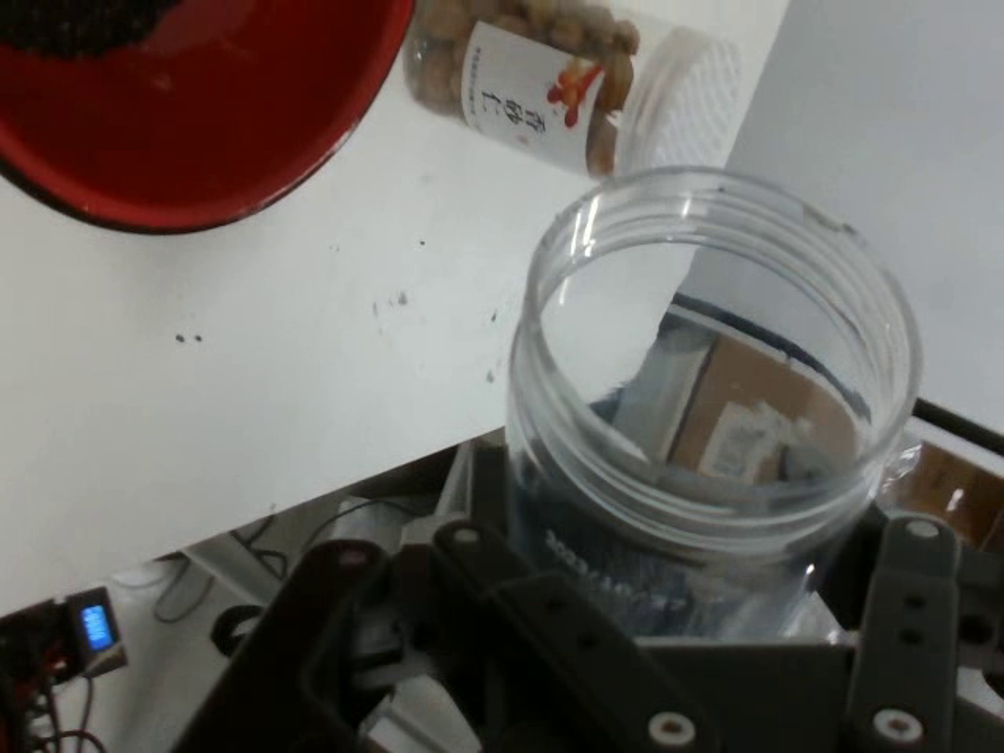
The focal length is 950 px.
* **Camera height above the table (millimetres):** 248
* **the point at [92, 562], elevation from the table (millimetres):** 0
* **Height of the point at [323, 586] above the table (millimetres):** 186
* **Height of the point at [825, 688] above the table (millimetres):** 247
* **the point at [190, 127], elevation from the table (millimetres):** 35
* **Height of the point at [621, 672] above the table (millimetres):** 229
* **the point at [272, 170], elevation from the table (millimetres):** 57
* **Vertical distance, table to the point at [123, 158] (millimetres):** 41
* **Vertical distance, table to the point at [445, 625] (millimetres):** 198
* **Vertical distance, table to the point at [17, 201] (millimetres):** 0
